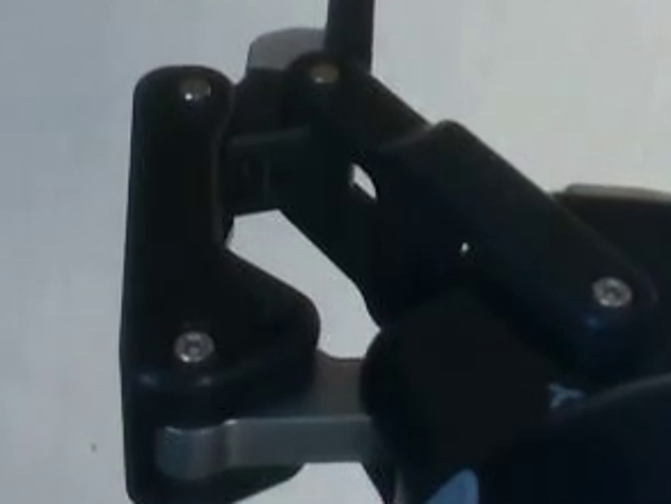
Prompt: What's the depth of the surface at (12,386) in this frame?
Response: 695 mm

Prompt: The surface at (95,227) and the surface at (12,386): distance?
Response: 116 mm

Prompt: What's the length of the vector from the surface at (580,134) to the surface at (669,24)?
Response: 62 mm

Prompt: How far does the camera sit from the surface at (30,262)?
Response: 641 mm

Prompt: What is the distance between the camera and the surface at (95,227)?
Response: 624 mm

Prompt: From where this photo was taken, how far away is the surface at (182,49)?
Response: 558 mm

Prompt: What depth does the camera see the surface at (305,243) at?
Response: 619 mm

